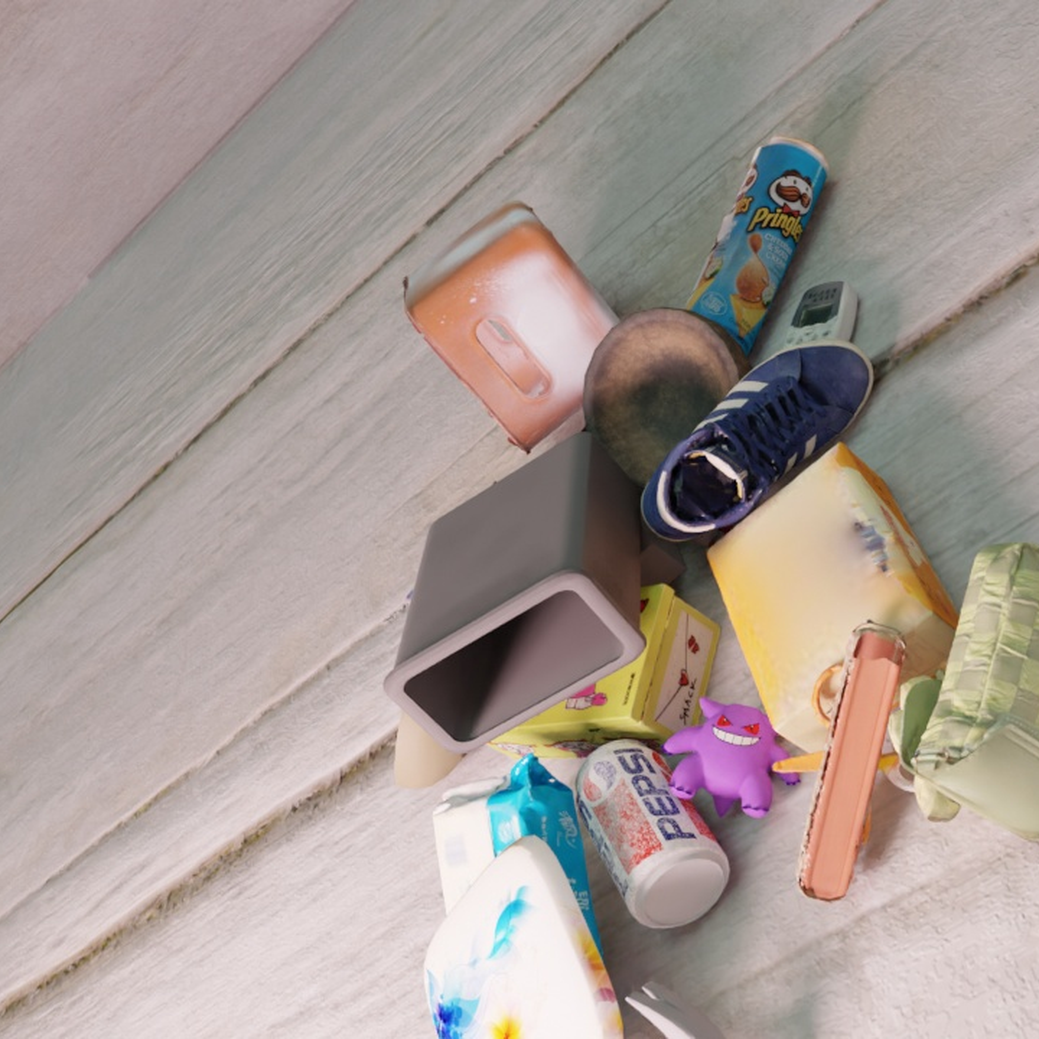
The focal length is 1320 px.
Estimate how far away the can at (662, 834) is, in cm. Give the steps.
Edges: (603, 744), (696, 920)
Real size parallel to the image plane ≈ 14.8 cm
Size in the image = √((696 − 603)² + (920 − 744)²) = 199 px
Depth = focal length × real size ÷ size in the image = 1320 × 14.8 ÷ 199 = 98.2 cm
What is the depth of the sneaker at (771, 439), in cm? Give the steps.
Edges: (647, 527), (859, 349)
Real size parallel to the image plane ≈ 22.0 cm
Size in the image = √((859 − 647)² + (527 − 349)²) = 277 px
Depth = focal length × real size ÷ size in the image = 1320 × 22.0 ÷ 277 = 104.8 cm
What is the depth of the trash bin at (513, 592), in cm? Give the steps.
Edges: (384, 686), (641, 526)
Real size parallel to the image plane ≈ 24.7 cm
Size in the image = √((641 − 384)² + (686 − 526)²) = 303 px
Depth = focal length × real size ÷ size in the image = 1320 × 24.7 ÷ 303 = 107.6 cm
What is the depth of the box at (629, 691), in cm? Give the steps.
Edges: (669, 585), (505, 753)
Real size parallel to the image plane ≈ 19.8 cm
Size in the image = √((669 − 505)² + (753 − 585)²) = 235 px
Depth = focal length × real size ÷ size in the image = 1320 × 19.8 ÷ 235 = 111.2 cm
